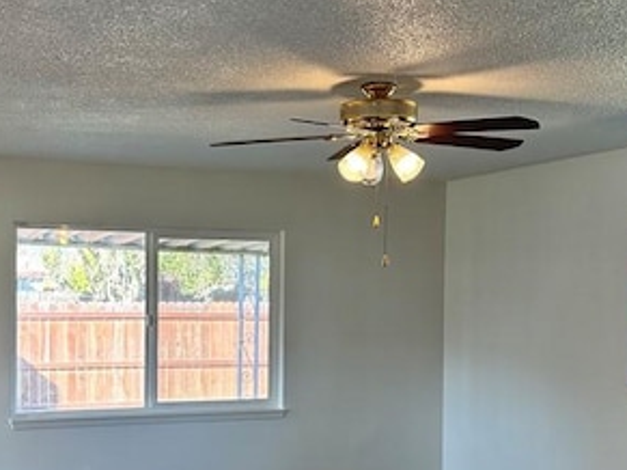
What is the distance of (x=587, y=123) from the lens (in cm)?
425

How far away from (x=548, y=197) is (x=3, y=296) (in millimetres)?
3260

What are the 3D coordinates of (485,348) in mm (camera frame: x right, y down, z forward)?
(1121, 753, 5876)

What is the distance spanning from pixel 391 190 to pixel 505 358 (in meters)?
1.34

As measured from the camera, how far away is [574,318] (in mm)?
5157

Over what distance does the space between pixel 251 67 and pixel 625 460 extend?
3.06 metres

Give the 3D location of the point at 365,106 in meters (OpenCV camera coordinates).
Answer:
(0.18, -0.46, 3.32)

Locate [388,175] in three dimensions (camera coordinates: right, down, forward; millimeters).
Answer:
(477, -374, 5857)

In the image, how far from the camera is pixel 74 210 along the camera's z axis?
5204 millimetres

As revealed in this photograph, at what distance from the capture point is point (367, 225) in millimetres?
6076

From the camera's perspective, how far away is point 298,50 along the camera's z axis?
9.47 feet

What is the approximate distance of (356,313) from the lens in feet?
19.7

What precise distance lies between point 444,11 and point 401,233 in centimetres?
368

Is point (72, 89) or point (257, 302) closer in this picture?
point (72, 89)

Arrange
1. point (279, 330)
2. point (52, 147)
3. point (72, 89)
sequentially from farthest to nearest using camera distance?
point (279, 330)
point (52, 147)
point (72, 89)

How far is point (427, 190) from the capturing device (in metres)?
6.26

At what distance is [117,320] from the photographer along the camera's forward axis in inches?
209

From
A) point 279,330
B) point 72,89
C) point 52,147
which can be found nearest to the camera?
point 72,89

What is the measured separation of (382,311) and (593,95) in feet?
8.98

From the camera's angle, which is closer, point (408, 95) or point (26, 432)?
point (408, 95)

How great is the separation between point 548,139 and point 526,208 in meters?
0.98

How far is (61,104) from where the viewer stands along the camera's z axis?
365cm

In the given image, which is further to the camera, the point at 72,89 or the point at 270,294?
the point at 270,294
